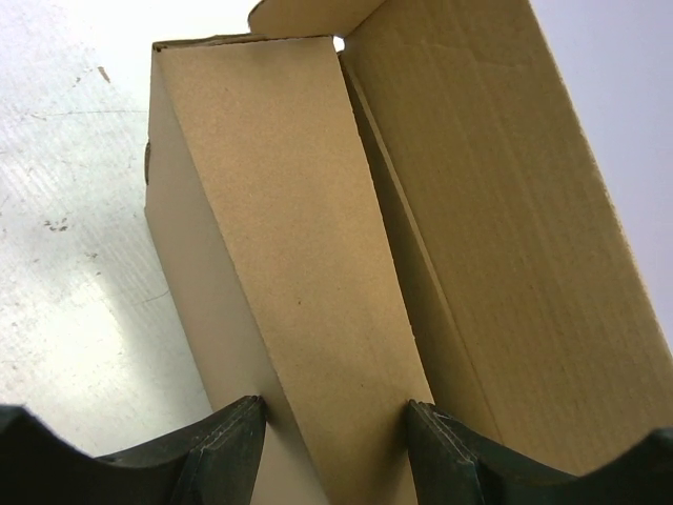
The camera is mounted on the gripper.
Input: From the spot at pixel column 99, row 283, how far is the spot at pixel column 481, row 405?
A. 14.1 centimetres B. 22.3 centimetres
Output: B. 22.3 centimetres
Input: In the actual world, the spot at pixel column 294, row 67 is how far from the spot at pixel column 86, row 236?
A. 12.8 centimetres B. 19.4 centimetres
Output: B. 19.4 centimetres
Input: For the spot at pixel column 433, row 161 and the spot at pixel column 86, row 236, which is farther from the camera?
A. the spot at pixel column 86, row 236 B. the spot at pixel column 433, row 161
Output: A. the spot at pixel column 86, row 236
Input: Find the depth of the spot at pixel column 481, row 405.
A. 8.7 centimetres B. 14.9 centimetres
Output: B. 14.9 centimetres
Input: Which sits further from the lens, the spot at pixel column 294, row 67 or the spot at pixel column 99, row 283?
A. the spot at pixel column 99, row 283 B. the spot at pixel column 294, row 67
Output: A. the spot at pixel column 99, row 283
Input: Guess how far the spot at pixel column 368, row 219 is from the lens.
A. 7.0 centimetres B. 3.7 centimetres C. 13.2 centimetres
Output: C. 13.2 centimetres
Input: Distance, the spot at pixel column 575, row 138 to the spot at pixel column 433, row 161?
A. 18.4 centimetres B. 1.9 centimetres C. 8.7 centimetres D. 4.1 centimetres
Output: D. 4.1 centimetres
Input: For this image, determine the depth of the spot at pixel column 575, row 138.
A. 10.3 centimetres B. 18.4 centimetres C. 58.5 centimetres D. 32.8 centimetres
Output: A. 10.3 centimetres
